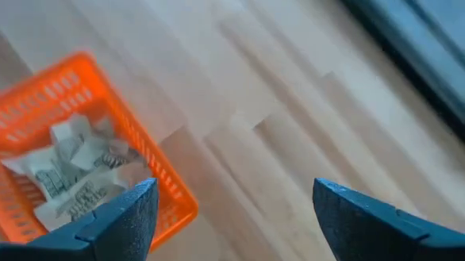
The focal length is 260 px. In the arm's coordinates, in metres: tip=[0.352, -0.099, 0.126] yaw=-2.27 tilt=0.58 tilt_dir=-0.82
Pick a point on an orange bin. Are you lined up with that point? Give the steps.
Orange bin: at (3, 127)
Spot straight below the gripper: (214, 194)
Error right in the image ≈ -0.171 m
Error up in the image ≈ 0.050 m
Image right, in the arm's axes = (cos(yaw), sin(yaw)) = (cos(-2.27), sin(-2.27)) = (-0.644, -0.765)
Image up, in the arm's axes = (-sin(yaw), cos(yaw)) = (0.765, -0.644)
Move = error right * image right + error up * image up = -0.171 * (-0.644, -0.765) + 0.050 * (0.765, -0.644) = (0.148, 0.099) m
New position = tip + move = (0.352, -0.099) + (0.148, 0.099) = (0.500, 0.000) m
Length of the move = sqrt(0.148^2 + 0.099^2) = 0.178 m
Lined up (within 0.02 m)? 0.178 >= 0.02, so no
